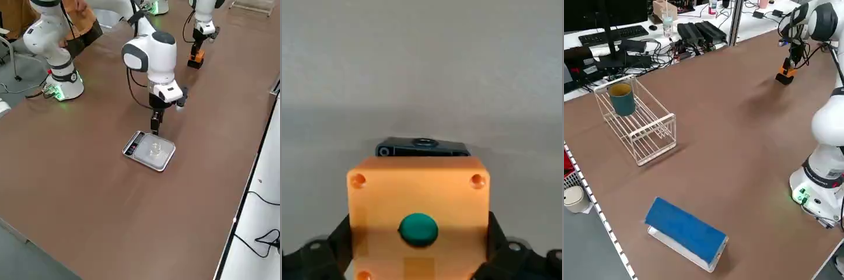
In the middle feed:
- Is the black block at (422,147) less than 30 cm away from where the picture was taken?
- Yes.
- Is the button at (418,229) less than 30 cm away from where the picture was taken?
- Yes.
- Is the surface at (292,151) less than 41 cm away from where the picture was taken?
- Yes.
- Is the surface at (394,198) less than 6.9 cm away from where the picture was taken?
- No.
- Is the surface at (463,191) less than 30 cm away from where the picture was taken?
- Yes.
- Is the surface at (412,34) less than 23 cm away from where the picture was taken?
- Yes.
- What distance separates the black block at (422,147) from the surface at (553,170)?
- 11.9 cm.
- What distance is the surface at (332,143) from the camera at?
- 20.2 cm.
